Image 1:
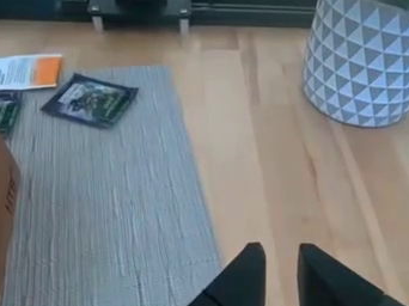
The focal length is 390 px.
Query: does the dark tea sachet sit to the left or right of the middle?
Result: left
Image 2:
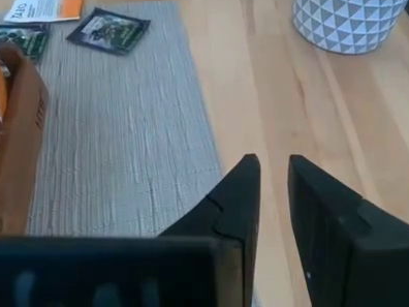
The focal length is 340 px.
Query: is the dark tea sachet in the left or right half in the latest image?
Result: left
